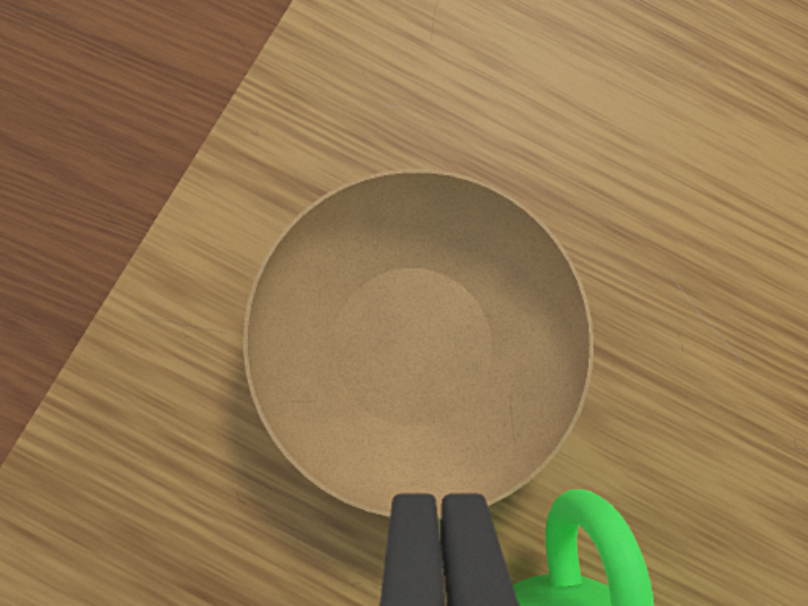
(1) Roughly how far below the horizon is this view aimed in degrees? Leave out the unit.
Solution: 79
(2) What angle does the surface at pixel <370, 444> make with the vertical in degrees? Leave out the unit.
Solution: 56
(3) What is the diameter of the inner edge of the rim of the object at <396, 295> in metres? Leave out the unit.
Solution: 0.110
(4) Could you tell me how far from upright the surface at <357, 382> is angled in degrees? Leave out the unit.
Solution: 90
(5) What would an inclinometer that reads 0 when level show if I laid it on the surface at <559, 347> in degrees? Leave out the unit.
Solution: 53
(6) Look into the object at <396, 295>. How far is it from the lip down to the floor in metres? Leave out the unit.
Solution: 0.031
